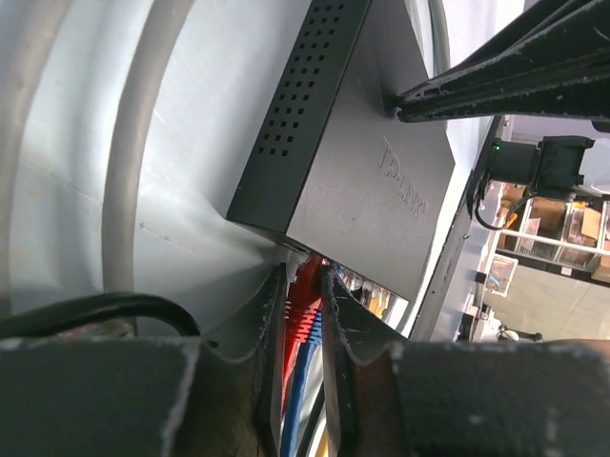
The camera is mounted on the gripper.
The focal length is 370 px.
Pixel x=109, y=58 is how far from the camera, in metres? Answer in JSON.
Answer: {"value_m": 0.083}
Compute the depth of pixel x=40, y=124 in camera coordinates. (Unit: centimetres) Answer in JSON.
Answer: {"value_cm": 7.5}
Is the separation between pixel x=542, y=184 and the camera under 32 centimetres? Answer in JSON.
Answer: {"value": false}
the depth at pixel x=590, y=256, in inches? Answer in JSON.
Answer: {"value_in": 154.1}
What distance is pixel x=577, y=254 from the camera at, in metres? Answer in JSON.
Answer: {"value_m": 3.975}
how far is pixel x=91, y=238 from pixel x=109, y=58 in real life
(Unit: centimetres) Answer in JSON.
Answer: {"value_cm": 4.2}
